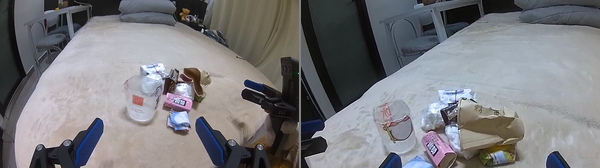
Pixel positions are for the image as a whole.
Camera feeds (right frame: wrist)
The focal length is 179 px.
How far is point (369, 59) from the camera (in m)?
1.552
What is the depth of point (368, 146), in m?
0.311
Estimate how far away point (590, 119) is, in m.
0.268
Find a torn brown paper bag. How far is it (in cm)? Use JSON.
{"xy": [488, 124], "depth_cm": 22.1}
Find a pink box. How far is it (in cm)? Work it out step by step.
Location: (438, 150)
Endpoints: (428, 157), (449, 143)
Span in the image = sqrt((449 - 428)^2 + (157 - 143)^2) = 25 px
True span: about 3.6 cm
Distance = focal length * true span / span in the image = 179 * 3.6 / 25 = 25.8 cm
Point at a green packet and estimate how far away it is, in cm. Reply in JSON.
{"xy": [498, 156], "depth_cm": 23.5}
